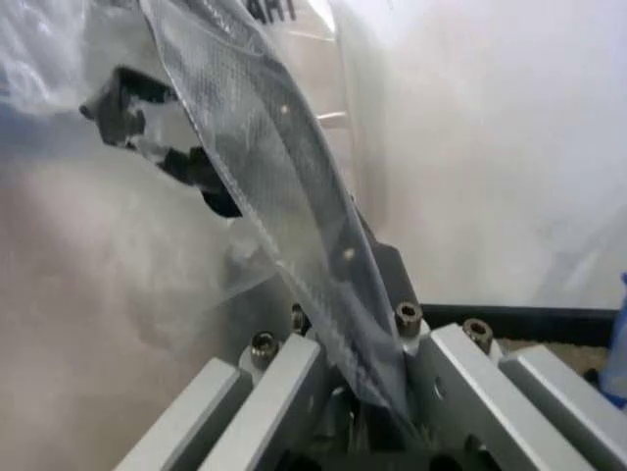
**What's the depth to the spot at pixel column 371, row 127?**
~41.1 centimeters.

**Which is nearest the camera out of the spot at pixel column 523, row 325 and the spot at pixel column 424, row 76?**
The spot at pixel column 424, row 76.

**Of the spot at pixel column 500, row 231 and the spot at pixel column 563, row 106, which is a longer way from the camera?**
The spot at pixel column 500, row 231.

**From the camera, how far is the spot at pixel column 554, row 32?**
~30.2 centimeters.

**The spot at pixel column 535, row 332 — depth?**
~47.0 centimeters.

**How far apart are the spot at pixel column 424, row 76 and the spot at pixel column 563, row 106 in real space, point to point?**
~14.3 centimeters.

